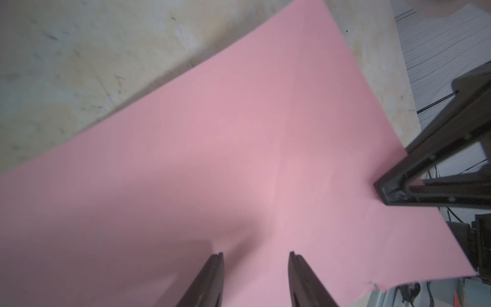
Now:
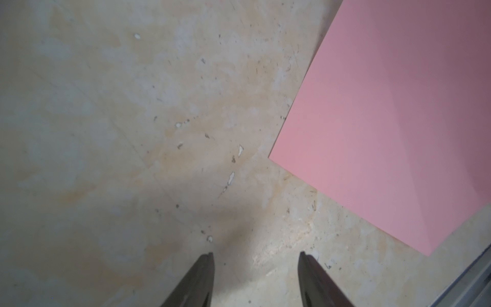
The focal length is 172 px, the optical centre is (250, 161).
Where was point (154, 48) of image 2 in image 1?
out of view
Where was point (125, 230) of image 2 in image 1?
out of view
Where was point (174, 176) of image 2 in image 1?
out of view
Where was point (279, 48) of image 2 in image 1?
[58, 97]
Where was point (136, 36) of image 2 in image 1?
out of view
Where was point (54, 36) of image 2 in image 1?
out of view
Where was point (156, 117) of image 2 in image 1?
out of view
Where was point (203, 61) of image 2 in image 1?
out of view
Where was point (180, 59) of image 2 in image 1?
out of view
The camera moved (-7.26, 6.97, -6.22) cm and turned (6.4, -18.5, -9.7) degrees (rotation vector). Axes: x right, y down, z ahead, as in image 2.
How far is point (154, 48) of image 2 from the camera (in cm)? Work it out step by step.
In image 1: out of view, so can't triangulate
Depth ≈ 12.3 cm
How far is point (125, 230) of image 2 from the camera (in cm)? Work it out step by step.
In image 1: out of view, so can't triangulate
Depth ≈ 10.7 cm
